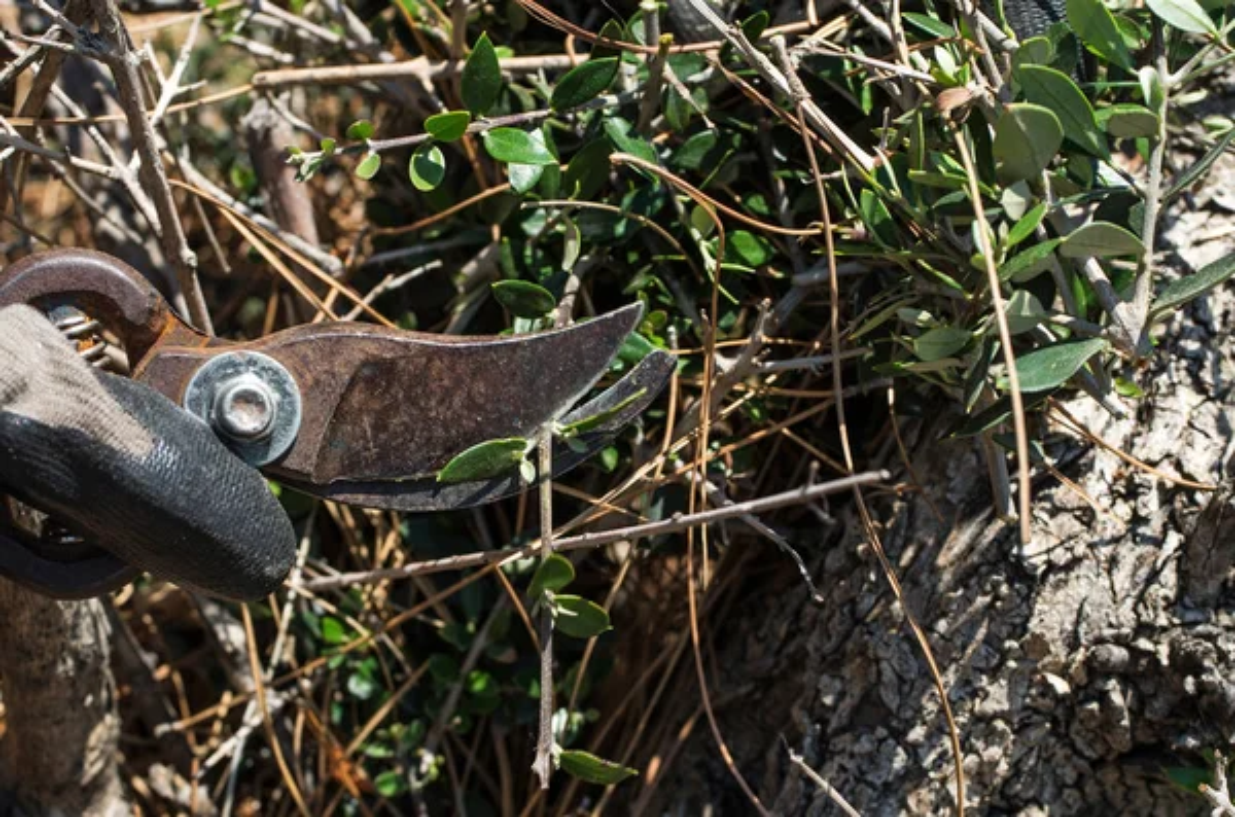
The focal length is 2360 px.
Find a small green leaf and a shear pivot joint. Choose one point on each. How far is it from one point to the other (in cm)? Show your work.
Small green leaf: pixel (1063, 105), depth ≈ 40.2 cm
Shear pivot joint: pixel (248, 404), depth ≈ 39.4 cm
Difference in the image plane ≈ 14.7 cm
Depth difference = 40.2 - 39.4 = 0.8 cm
Total distance = sqrt(difference in the image plane^2 + depth difference^2) = sqrt(14.7^2 + 0.8^2) = 14.7 cm
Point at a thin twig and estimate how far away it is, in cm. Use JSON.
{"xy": [600, 538], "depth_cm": 43.6}
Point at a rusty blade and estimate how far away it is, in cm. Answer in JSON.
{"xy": [414, 392], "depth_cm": 40.7}
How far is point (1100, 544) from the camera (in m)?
0.447
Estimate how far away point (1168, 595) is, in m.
0.441
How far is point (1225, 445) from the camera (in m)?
0.447
